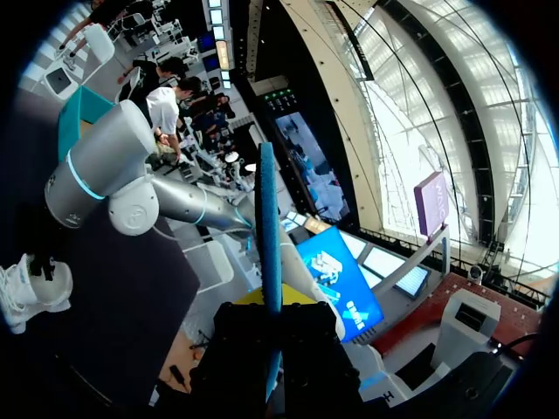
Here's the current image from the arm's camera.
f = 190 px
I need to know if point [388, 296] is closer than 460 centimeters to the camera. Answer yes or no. Yes
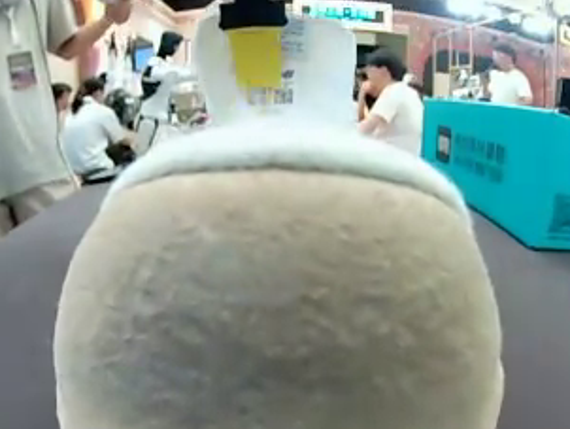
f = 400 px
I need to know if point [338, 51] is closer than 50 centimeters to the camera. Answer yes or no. Yes
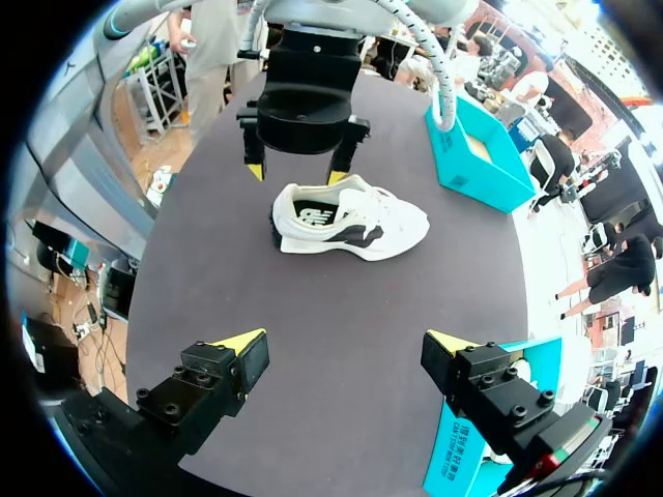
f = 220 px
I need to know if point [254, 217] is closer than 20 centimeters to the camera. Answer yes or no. No
